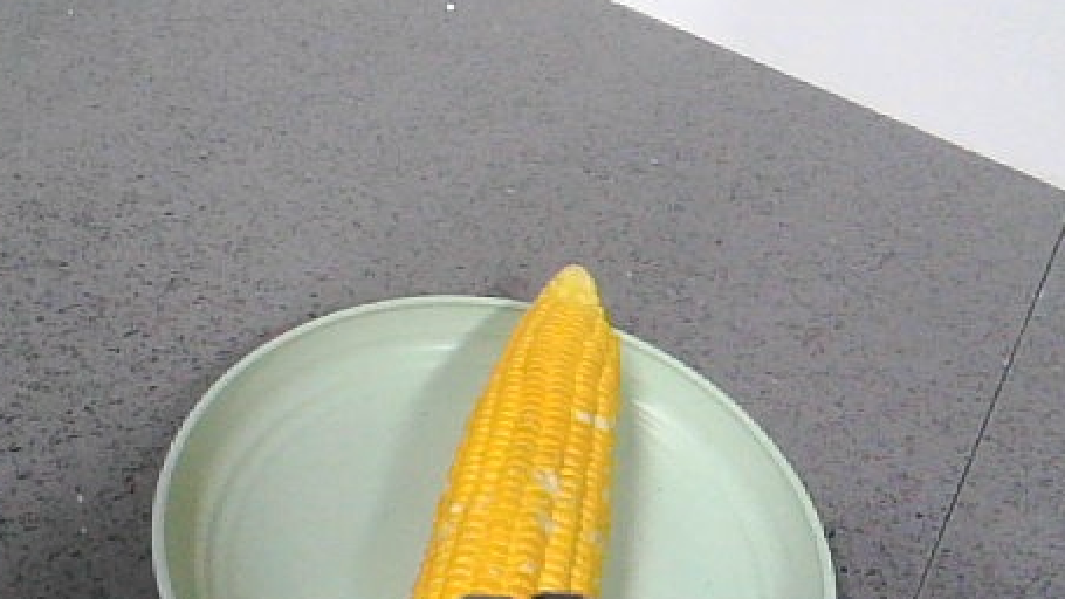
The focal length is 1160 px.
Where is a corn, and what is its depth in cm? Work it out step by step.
Location: (523, 508)
Edges: (450, 473), (607, 521)
Size in the image = √((607 − 450)² + (521 − 473)²) = 164 px
Real size ≈ 4.5 cm
Depth = focal length × real size ÷ size in the image = 1160 × 4.5 ÷ 164 = 31.8 cm
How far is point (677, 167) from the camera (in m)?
0.549
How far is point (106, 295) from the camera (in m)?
0.412
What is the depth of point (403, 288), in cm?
44.6
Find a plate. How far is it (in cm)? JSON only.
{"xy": [300, 485], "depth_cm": 35.4}
